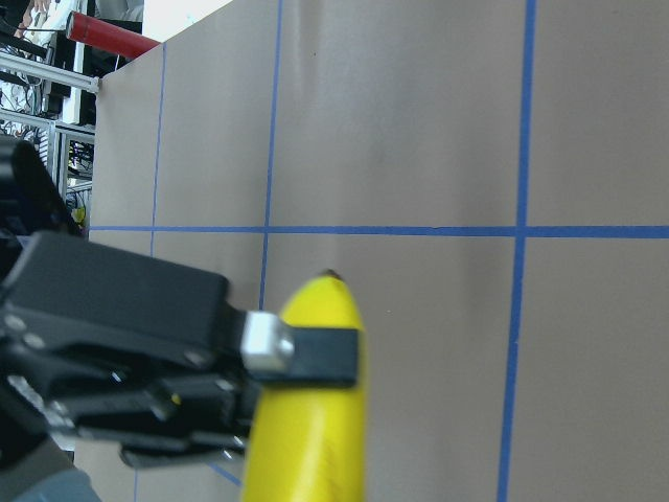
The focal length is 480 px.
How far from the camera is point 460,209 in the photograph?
0.50 meters

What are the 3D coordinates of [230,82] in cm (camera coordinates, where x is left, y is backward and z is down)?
(18.2, -83.9, -29.1)

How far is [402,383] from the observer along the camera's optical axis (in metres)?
0.55

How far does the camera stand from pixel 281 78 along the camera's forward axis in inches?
28.89

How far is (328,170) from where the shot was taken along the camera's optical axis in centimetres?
65.0

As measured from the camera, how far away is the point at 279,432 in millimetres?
172

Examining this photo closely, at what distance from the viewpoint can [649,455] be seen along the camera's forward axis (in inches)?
14.69

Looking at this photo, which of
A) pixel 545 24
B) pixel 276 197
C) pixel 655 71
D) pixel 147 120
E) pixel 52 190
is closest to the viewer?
pixel 52 190

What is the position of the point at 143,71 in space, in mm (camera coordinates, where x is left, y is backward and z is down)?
(439, -1107, -408)

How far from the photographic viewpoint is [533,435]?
0.44 metres

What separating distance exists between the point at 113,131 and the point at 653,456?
1262 millimetres

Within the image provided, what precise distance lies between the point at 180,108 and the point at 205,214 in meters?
0.25

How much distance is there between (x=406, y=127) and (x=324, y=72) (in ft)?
0.57

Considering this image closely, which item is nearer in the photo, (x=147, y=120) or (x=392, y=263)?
(x=392, y=263)

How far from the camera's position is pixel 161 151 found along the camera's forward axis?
1020 mm

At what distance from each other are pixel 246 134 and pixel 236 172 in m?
0.06

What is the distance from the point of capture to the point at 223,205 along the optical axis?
0.84 metres

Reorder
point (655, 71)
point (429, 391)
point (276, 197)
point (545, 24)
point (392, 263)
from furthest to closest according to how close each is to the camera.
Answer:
point (276, 197) > point (392, 263) > point (429, 391) > point (545, 24) > point (655, 71)

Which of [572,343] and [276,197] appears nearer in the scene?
[572,343]

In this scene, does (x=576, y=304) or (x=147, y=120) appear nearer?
(x=576, y=304)

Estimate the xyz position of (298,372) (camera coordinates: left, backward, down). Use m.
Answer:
(0.013, -0.173, 0.044)

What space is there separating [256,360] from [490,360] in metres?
0.36

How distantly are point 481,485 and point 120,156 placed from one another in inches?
42.41
